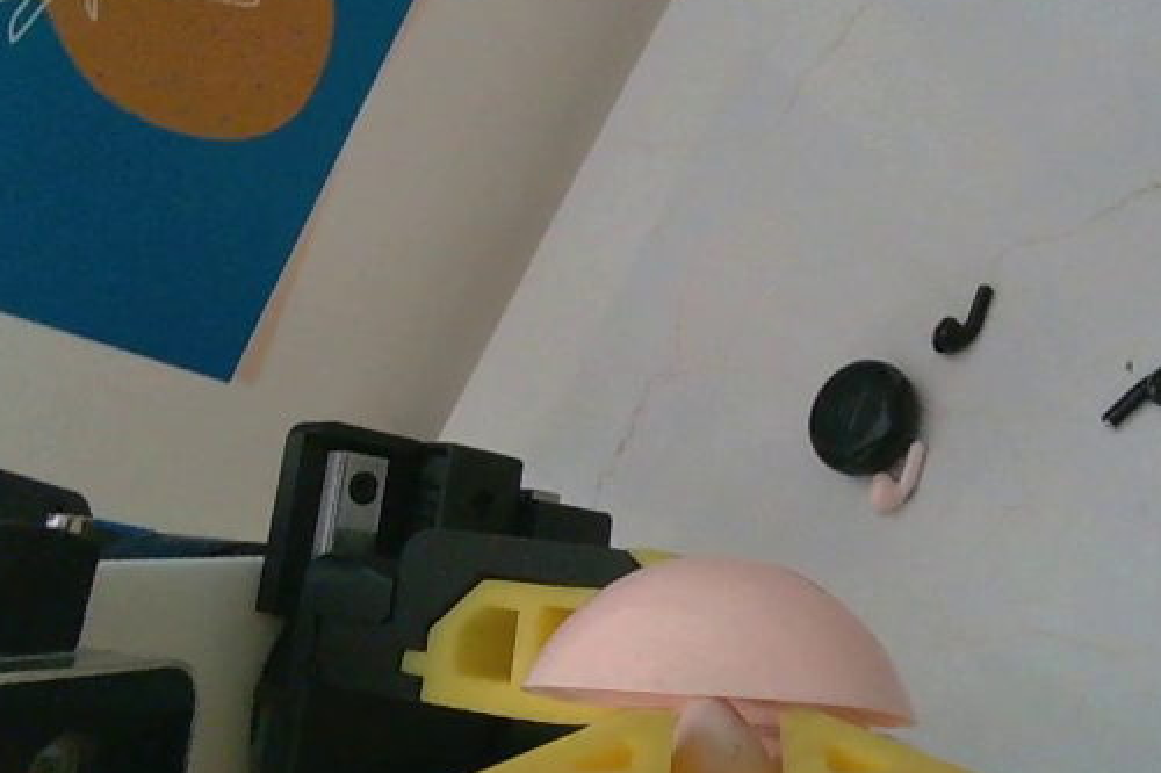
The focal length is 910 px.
Which half of the frame is the better place to drop a tool that must not touch the round black disc, left or right? left
If I tell someone to run a cable straight from the camera to one object, which needs more cable, the round black disc or the pink earbud at (727, 769)? the round black disc
If the image is read out row by row starting from the top, is the pink earbud at (727, 769) reached before the round black disc? no
